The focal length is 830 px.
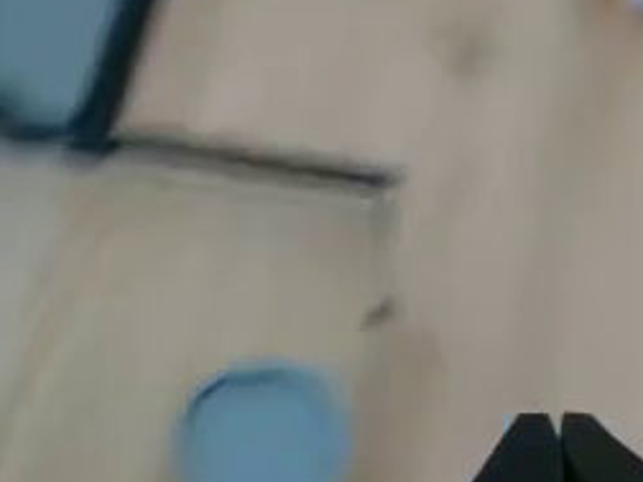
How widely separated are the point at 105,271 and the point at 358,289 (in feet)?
0.36

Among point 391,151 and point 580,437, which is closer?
point 580,437

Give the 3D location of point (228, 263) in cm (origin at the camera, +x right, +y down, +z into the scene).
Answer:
(-3.9, 1.1, 37.6)

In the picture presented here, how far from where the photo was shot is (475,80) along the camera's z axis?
1.905 ft

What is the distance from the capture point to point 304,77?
58.8 cm

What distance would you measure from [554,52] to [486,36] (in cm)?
5.0

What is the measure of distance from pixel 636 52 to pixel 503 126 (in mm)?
119

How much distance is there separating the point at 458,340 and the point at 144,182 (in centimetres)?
21.6

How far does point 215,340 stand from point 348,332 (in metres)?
0.06

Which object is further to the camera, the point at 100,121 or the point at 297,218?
the point at 100,121

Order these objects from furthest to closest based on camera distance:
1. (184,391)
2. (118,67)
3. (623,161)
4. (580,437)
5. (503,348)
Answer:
(118,67) → (623,161) → (503,348) → (184,391) → (580,437)

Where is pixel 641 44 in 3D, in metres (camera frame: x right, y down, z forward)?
(0.233, -0.143, 0.586)

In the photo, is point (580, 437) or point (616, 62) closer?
point (580, 437)

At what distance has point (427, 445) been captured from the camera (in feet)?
1.58

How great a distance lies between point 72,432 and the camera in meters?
0.35

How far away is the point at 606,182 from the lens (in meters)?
0.55

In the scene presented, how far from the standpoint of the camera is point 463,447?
480 millimetres

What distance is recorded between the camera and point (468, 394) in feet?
1.62

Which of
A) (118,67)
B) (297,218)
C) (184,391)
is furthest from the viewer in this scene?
(118,67)

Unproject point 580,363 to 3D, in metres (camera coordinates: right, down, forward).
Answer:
(0.162, 0.076, 0.496)

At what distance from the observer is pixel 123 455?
0.34 meters

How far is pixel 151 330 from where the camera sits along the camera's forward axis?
36.6 centimetres

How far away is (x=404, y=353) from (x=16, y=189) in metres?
0.23
